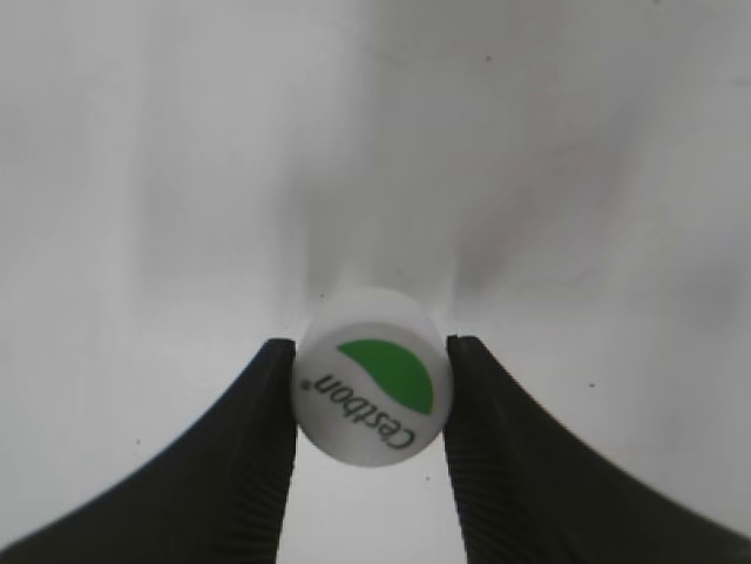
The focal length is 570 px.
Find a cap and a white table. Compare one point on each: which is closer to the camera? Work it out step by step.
Cap: pixel (373, 394), depth ≈ 10.5 cm
White table: pixel (177, 176), depth ≈ 13.5 cm
Depths: 10.5 < 13.5
Closer: cap
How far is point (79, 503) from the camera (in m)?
0.163
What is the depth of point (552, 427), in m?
0.084
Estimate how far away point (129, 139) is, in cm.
13.4
